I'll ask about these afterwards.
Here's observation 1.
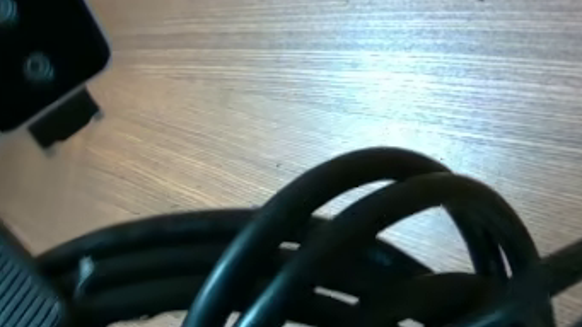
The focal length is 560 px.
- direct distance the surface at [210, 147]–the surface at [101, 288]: 15in.
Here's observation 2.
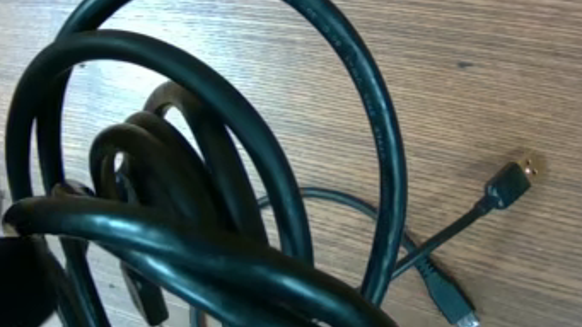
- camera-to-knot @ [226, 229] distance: 3in.
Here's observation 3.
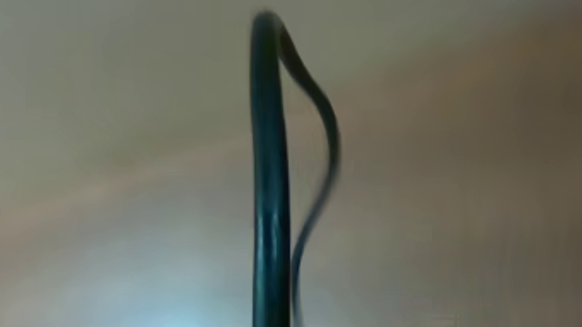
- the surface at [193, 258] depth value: 23in.
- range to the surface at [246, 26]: 20in.
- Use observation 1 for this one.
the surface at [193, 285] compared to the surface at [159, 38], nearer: The surface at [193, 285].
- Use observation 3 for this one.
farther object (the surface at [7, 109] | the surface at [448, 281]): The surface at [7, 109].
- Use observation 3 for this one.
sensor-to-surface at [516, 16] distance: 20in.
